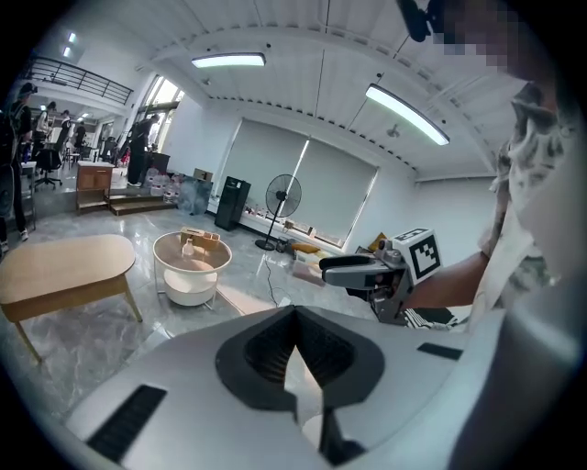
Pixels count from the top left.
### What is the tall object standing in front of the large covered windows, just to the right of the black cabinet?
A black standing fan

### Depth to the small white bottle near (188, 247), please. Report lengths in m.
0.88 meters

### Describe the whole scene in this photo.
A wide fisheye view shows a bright indoor space with a shiny grey floor, white walls and long ceiling lights. A wooden table and a round white two-level stand are on the left, with a fan and covered windows behind them, and several people are in the background at far left. Gripper jaws fill the bottom of the view, and a person on the right has another gripper device with a black-and-white marker on it.

### Which is farther away in this picture, the point at (343, 134) or the point at (294, 146)?
The point at (294, 146)

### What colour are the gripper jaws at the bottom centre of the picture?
Black

